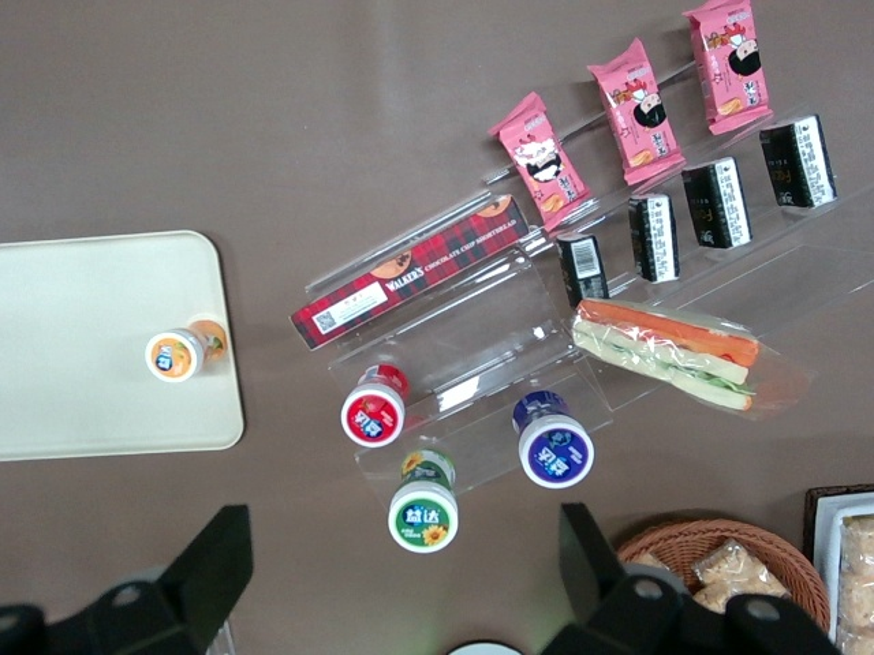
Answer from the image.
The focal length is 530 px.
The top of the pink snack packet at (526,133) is 7 cm above the work surface.
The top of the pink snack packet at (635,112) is 7 cm above the work surface.
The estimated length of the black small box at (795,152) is 7 cm.
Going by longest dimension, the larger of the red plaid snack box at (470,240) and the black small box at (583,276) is the red plaid snack box.
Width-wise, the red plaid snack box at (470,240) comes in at 4 cm.
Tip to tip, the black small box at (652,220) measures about 7 cm.
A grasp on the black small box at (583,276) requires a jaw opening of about 3 cm.
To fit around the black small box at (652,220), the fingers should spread 3 cm.
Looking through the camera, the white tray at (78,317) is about 62 cm away.
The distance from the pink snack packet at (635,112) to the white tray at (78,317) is 66 cm.
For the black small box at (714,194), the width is 4 cm.
